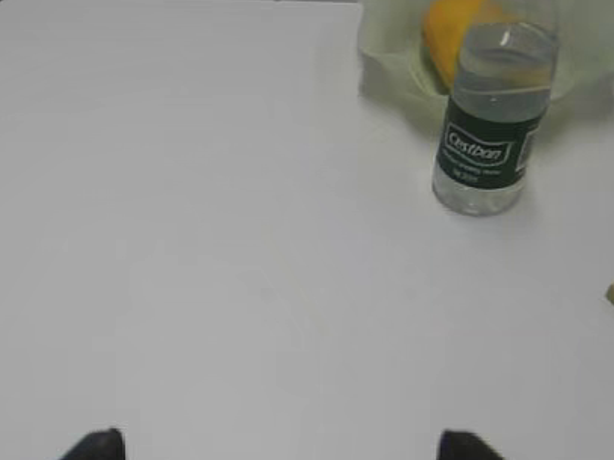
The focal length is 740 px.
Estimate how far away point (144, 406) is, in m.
0.400
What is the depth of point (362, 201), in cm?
50.6
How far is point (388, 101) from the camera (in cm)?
58.3
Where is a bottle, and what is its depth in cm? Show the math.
Location: (510, 47)
Endpoints: (457, 69), (550, 90)
Apparent size = sqrt((550 - 457)**2 + (90 - 69)**2) = 95 px
True size ~ 5.4 cm
Depth = focal length * true size / apparent size = 740 * 5.4 / 95 = 42.1 cm
